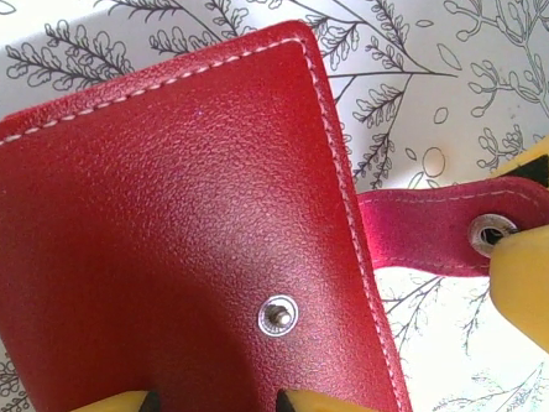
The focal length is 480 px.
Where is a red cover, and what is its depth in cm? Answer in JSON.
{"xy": [127, 218], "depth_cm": 8.4}
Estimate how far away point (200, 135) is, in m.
0.084
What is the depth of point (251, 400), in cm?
9.5
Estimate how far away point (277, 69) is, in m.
0.085
